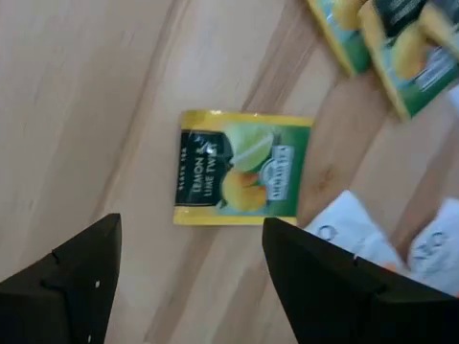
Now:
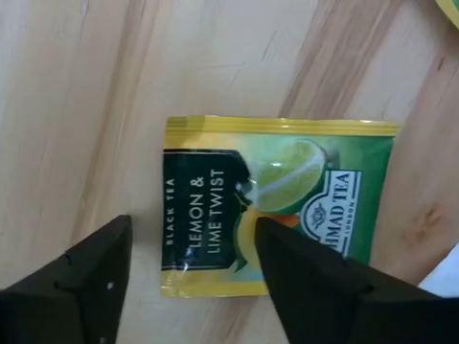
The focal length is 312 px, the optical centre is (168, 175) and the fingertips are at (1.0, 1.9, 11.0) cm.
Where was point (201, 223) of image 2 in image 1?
[201, 176]
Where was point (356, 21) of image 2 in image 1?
[291, 55]
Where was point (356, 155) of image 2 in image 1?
[290, 136]
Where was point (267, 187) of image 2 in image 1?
[242, 155]
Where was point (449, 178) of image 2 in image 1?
[339, 152]
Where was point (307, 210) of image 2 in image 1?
[264, 169]
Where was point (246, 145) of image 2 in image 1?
[229, 128]
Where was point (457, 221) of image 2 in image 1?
[343, 178]
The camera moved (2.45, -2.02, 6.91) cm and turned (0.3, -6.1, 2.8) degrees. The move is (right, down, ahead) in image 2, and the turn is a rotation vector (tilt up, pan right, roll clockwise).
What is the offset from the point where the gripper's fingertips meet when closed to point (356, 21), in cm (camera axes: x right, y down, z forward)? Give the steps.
Same point in image 1: (291, 55)
Lens distortion: small
With the camera's turn undone = (291, 55) rotated by (-0.3, 6.1, -2.8) degrees = (324, 44)
Disparity in x = 324 - 356 = -32 px
Pixels from centre = 324 - 168 = 156 px
Depth = (focal length × move right - pixels from centre × move ahead) / disparity = (312 × 2.45 - 156 × 6.91) / (-32) = (764.4 - 1077.96) / (-32) = -313.56 / (-32) = 9.8 cm
Right of the camera ≈ 6.1 cm
Down from the camera ≈ -5.0 cm
From the fingertips = (right, down, depth) - fingertips = (6.1, -5.0, 9.8) - (1.0, 1.9, 11.0) = (5.1, -6.9, -1.2) cm
Between the fingers? no
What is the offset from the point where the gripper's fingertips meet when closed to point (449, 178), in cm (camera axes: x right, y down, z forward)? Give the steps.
Same point in image 1: (339, 152)
Lens distortion: small
With the camera's turn undone = (339, 152) rotated by (-0.3, 6.1, -2.8) degrees = (384, 142)
Disparity in x = 384 - 449 = -65 px
Pixels from centre = 384 - 168 = 216 px
Depth = (focal length × move right - pixels from centre × move ahead) / disparity = (312 × 2.45 - 216 × 6.91) / (-65) = (764.4 - 1492.56) / (-65) = -728.16 / (-65) = 11.2 cm
Right of the camera ≈ 10.3 cm
Down from the camera ≈ 0.1 cm
From the fingertips = (right, down, depth) - fingertips = (10.3, 0.1, 11.2) - (1.0, 1.9, 11.0) = (9.3, -1.8, 0.2) cm
Between the fingers? no
